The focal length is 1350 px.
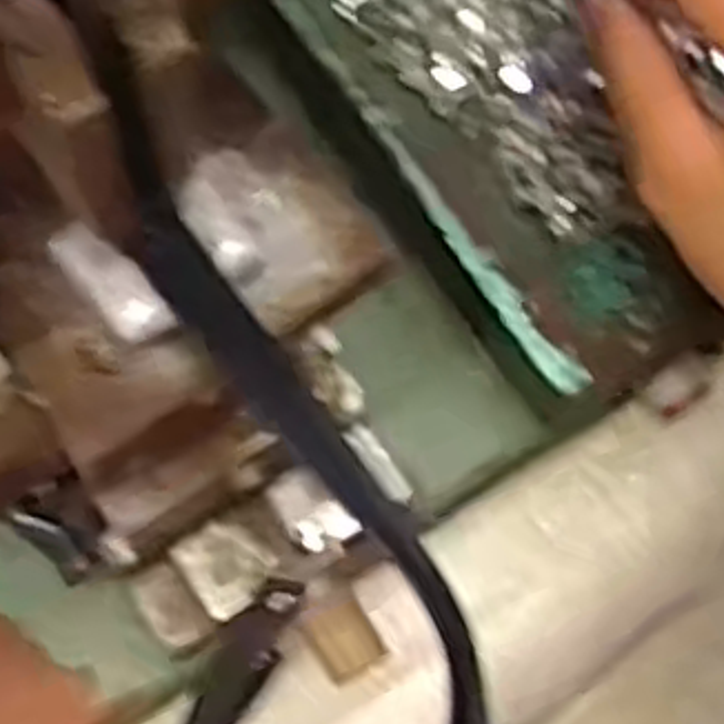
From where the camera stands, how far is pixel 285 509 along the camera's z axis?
39.3cm

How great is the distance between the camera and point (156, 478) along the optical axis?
1.079ft

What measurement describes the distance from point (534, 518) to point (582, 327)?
0.08 meters

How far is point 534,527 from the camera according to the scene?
0.47m

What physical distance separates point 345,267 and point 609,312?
0.533ft

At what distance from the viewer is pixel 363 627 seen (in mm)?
374

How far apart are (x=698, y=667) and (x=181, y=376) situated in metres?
0.36

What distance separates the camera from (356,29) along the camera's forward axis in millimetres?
445

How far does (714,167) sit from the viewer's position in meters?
0.37

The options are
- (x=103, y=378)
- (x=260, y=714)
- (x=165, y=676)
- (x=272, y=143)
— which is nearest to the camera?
(x=103, y=378)

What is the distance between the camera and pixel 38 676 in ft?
1.31

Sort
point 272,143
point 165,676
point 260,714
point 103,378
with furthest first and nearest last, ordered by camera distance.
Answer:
1. point 260,714
2. point 165,676
3. point 272,143
4. point 103,378

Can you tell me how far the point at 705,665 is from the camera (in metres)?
0.56

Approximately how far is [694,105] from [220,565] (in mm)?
182

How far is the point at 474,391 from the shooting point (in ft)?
1.44

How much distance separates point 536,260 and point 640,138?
0.06 metres

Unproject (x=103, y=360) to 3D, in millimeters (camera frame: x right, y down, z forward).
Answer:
(-52, 0, 269)

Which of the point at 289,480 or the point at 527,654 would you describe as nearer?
the point at 289,480

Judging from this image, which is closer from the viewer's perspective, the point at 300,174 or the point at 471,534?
the point at 300,174

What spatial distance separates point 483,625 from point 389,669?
0.04 m

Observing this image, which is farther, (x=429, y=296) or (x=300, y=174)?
(x=429, y=296)

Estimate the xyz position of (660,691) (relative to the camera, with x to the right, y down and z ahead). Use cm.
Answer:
(11.8, 13.1, 54.1)

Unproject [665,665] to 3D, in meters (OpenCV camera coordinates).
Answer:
(0.122, 0.123, 0.552)
